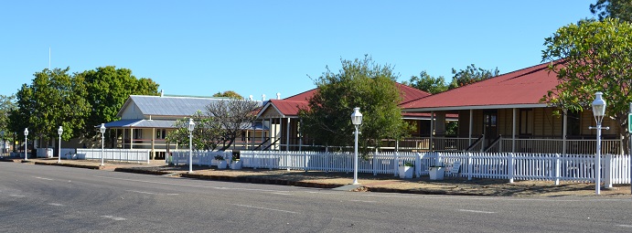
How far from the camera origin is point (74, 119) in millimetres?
64250

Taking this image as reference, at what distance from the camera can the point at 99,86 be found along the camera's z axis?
67188mm

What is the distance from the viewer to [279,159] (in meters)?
35.2

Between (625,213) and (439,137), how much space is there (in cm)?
2081

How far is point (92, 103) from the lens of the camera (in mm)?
67250

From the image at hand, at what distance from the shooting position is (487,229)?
11.5 m

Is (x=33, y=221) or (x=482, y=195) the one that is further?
(x=482, y=195)

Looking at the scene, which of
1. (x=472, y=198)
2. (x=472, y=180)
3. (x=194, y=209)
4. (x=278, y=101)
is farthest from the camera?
(x=278, y=101)

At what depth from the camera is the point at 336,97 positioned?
30.4 metres

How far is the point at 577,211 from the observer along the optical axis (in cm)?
1412

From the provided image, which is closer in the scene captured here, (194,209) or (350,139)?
(194,209)

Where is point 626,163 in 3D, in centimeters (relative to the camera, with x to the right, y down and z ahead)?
(908, 137, 2205)

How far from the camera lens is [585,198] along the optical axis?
719 inches

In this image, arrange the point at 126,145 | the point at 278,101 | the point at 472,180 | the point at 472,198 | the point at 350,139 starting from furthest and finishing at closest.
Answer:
the point at 126,145, the point at 278,101, the point at 350,139, the point at 472,180, the point at 472,198

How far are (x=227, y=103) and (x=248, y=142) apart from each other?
12.3 m

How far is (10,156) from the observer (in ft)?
227

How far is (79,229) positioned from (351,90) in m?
19.0

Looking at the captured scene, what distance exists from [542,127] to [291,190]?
1337 cm

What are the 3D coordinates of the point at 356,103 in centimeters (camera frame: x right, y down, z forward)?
(159, -51, 2977)

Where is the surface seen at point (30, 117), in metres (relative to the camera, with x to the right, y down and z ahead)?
(-23.64, 0.08, 62.41)

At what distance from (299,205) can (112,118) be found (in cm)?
5374

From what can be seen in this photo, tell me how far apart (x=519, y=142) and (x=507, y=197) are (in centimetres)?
1195
